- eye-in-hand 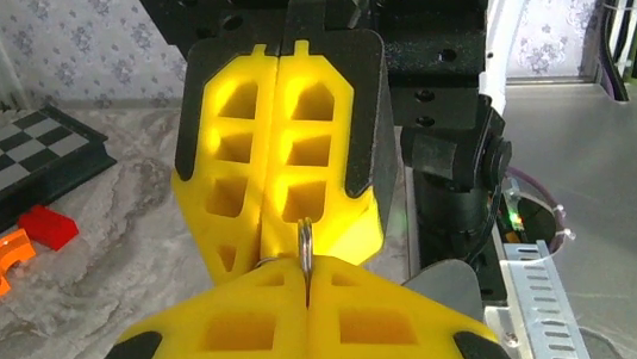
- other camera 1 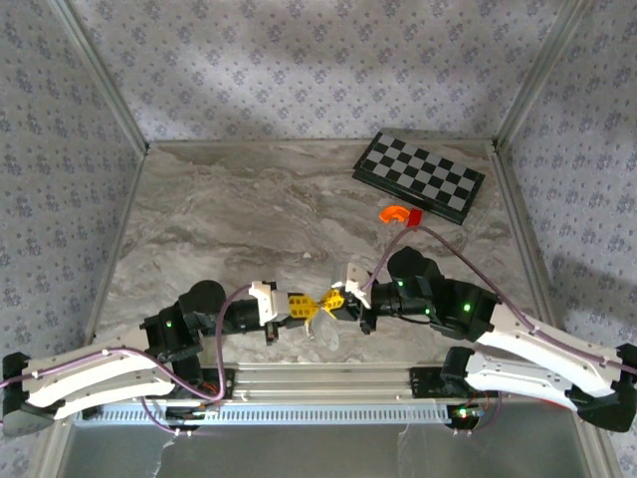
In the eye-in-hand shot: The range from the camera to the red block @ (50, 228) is 511 millimeters.
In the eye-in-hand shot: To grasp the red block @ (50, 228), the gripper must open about 37 millimeters.
